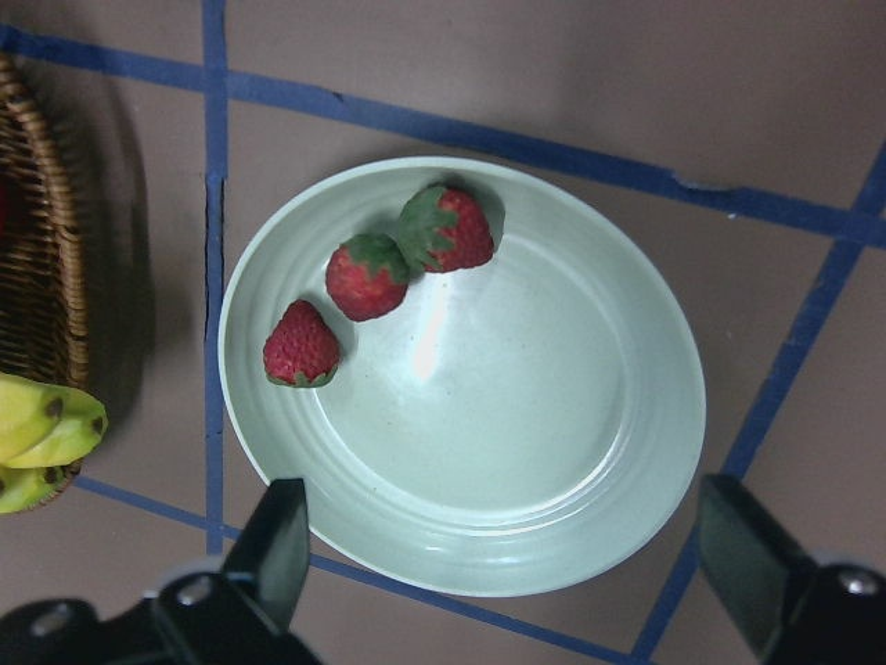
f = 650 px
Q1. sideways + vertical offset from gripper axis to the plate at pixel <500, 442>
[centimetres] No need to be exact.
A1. right: 1 centimetre, down: 3 centimetres

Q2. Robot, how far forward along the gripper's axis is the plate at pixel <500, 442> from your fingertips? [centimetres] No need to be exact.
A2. 11 centimetres

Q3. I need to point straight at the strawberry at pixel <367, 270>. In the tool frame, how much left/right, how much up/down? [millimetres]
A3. left: 45 millimetres, up: 43 millimetres

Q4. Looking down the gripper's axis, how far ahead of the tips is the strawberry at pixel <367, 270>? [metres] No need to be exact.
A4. 0.09 metres

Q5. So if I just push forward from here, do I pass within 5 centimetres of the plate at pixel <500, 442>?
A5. yes

